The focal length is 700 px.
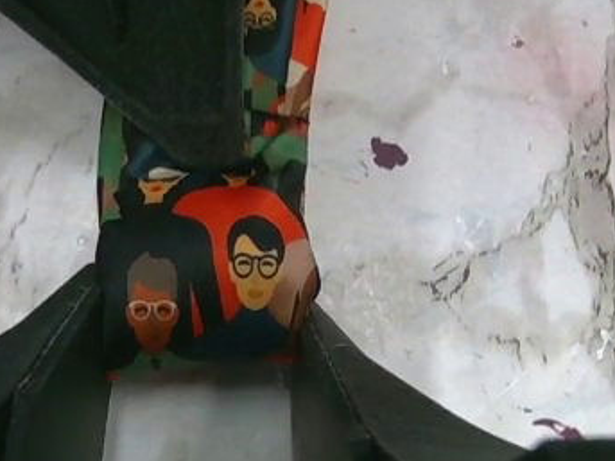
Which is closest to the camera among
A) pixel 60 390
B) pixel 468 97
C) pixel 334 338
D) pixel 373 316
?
pixel 60 390

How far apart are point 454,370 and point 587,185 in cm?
6.0

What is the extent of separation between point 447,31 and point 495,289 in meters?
0.068

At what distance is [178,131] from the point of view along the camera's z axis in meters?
0.139

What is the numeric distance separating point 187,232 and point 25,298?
4.7cm

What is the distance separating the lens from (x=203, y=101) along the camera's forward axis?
0.138m

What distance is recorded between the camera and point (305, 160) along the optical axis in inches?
6.23

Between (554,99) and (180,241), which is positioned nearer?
(180,241)

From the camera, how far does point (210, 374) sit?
0.152m

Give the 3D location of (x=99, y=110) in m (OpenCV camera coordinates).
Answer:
(-0.049, -0.028, 0.162)

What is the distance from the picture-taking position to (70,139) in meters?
0.159

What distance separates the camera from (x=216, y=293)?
0.405 ft

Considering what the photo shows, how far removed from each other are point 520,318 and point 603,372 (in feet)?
0.075

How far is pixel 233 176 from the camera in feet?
0.459

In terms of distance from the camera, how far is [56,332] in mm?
102

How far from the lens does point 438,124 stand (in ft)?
0.588

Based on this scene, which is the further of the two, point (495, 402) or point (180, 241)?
point (495, 402)

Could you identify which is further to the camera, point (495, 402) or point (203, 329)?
point (495, 402)

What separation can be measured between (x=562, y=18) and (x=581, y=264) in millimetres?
68

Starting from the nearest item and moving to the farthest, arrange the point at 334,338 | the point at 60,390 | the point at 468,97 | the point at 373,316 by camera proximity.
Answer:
1. the point at 60,390
2. the point at 334,338
3. the point at 373,316
4. the point at 468,97

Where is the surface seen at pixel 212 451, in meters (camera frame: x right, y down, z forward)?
(-0.020, 0.047, 0.148)

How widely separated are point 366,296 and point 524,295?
39 millimetres

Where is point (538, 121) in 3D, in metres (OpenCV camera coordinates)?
(0.059, -0.028, 0.185)
